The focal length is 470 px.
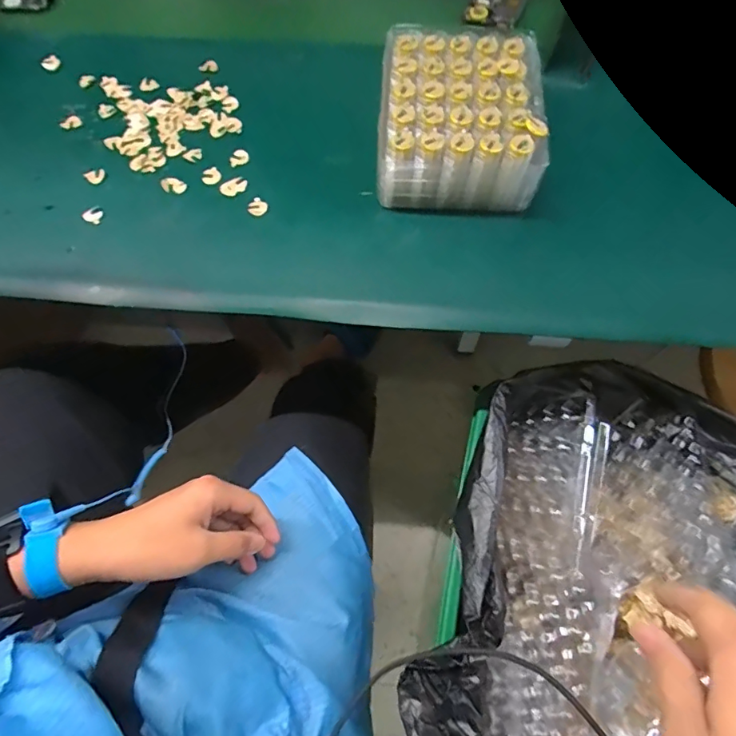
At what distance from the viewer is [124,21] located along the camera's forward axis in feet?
2.23

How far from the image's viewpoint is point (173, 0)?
2.270 ft

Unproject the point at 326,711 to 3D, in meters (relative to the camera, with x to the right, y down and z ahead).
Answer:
(-0.034, 0.287, 0.398)

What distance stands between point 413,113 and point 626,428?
0.39 metres

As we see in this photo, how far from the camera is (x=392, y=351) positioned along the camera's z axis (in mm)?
1119

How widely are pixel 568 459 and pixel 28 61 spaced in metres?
0.76

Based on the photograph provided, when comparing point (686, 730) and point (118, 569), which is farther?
point (118, 569)

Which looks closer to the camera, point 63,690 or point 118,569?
point 63,690

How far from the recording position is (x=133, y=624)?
391 mm

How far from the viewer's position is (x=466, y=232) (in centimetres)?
46.3

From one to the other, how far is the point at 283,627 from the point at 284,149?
463 millimetres

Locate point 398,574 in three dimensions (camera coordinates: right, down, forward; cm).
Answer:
(6.6, 44.5, 102.4)

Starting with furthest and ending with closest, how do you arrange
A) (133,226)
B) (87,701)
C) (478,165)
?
(133,226)
(478,165)
(87,701)

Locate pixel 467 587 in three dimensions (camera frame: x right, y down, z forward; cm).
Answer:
(8.7, 19.0, 41.2)

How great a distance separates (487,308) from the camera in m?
0.42

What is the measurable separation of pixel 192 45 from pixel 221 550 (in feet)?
1.81

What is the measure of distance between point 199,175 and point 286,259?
149 millimetres

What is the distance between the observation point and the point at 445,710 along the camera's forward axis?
0.41 metres

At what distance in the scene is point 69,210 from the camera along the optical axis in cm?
47.1

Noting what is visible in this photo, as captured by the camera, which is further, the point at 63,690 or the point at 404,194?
the point at 404,194

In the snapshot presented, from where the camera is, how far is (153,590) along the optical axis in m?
0.43

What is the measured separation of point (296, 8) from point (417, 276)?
604mm

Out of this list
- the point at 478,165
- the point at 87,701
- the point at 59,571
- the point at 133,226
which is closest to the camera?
the point at 87,701
